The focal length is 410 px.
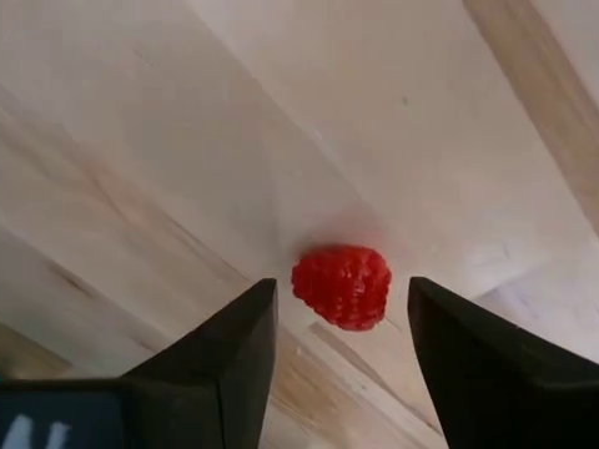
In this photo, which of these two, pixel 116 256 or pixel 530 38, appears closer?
pixel 530 38

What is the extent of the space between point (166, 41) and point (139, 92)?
0.014 metres

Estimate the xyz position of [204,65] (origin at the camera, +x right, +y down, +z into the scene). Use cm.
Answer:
(-2.2, -3.6, 9.2)

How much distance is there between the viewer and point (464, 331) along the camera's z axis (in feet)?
0.240

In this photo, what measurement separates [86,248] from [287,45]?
0.285ft

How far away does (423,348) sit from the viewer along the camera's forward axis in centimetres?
9.3

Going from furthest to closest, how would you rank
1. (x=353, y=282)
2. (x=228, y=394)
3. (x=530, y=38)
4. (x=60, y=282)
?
1. (x=60, y=282)
2. (x=353, y=282)
3. (x=530, y=38)
4. (x=228, y=394)

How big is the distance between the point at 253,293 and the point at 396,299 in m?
0.055

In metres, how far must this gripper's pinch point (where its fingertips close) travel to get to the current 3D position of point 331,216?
0.022

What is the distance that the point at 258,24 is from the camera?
0.086m

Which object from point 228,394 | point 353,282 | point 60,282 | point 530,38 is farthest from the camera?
point 60,282

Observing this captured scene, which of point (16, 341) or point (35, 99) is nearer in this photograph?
point (35, 99)

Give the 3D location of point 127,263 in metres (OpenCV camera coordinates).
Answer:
(-0.054, 0.012, 0.128)

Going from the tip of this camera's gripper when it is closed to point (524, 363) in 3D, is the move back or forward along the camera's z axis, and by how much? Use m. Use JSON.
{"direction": "back", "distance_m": 0.049}

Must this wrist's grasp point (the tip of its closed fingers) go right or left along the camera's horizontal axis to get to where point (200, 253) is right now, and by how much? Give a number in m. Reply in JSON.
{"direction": "left", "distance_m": 0.043}

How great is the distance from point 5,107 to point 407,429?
7.16 inches

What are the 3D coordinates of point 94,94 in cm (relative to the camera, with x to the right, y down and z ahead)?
(-4.9, -3.1, 9.7)

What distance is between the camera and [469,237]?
114mm

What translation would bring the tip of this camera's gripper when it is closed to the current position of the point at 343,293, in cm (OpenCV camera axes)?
(-0.1, 0.0, 0.1)

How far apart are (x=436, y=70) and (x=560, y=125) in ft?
0.111

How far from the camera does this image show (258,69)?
0.300ft

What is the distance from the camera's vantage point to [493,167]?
101 millimetres

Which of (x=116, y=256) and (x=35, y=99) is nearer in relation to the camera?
(x=35, y=99)

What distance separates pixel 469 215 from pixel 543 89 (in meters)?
0.035

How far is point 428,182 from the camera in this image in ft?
0.344

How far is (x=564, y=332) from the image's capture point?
0.133 meters

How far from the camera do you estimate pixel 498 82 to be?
0.294ft
